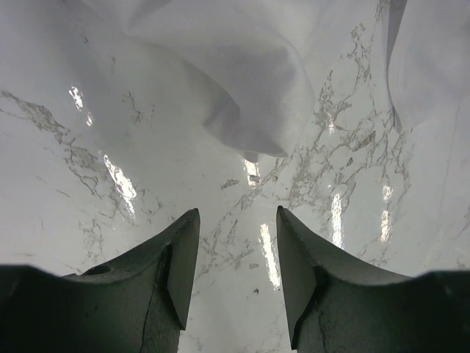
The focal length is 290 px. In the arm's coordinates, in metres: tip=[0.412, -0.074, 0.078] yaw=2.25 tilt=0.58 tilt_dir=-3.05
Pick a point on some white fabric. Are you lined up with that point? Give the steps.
White fabric: pixel (429, 60)
Where the gripper would land: (205, 169)
Error right in the image ≈ 0.196 m
Error up in the image ≈ 0.071 m
Image right, in the arm's axes = (cos(yaw), sin(yaw)) = (cos(2.25), sin(2.25)) = (-0.628, 0.778)
Image up, in the arm's axes = (-sin(yaw), cos(yaw)) = (-0.778, -0.628)
Move = error right × image right + error up × image up = 0.196 × (-0.628, 0.778) + 0.071 × (-0.778, -0.628) = (-0.178, 0.108) m
Goal = tip + move = (0.412, -0.074) + (-0.178, 0.108) = (0.234, 0.034) m
Length of the move = √((-0.178)² + 0.108²) = 0.208 m
Lined up (within 0.02 m)? 0.208 ≥ 0.02, so no
